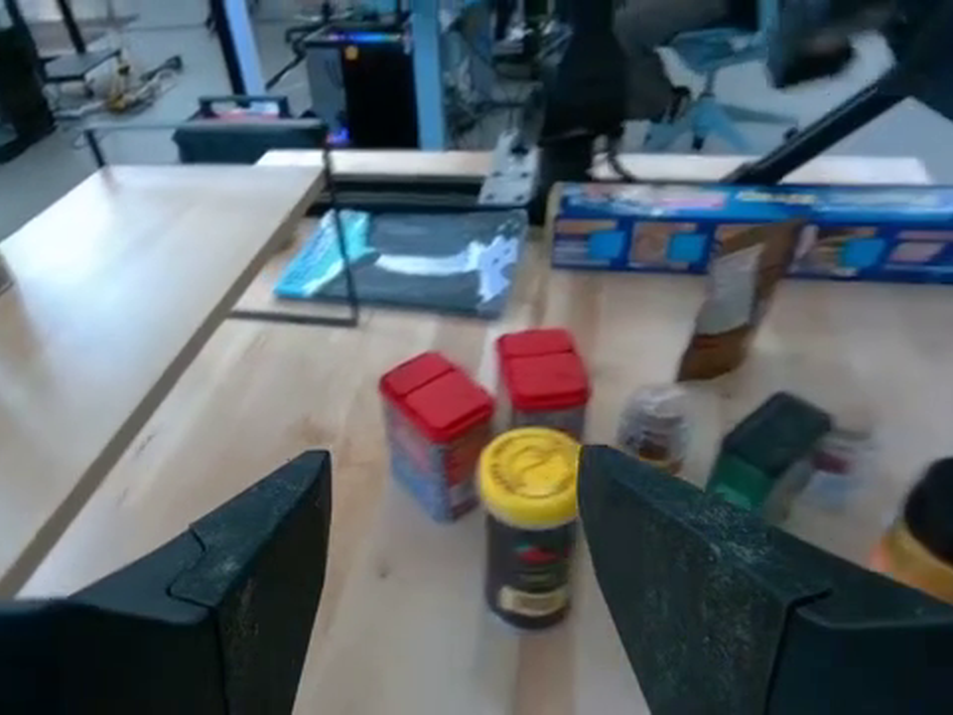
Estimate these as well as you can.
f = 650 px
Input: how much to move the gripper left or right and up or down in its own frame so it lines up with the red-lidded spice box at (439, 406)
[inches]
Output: Right: 0.7 in / down: 3.6 in.
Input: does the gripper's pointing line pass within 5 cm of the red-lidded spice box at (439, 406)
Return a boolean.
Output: false
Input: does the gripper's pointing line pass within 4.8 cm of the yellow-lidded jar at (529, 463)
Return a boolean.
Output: false
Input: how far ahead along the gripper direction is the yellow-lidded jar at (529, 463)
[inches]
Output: Approximately 6.3 in.
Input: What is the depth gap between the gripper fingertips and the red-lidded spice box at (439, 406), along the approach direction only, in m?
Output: Approx. 0.235 m.
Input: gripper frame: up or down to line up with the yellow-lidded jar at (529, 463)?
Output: Down.
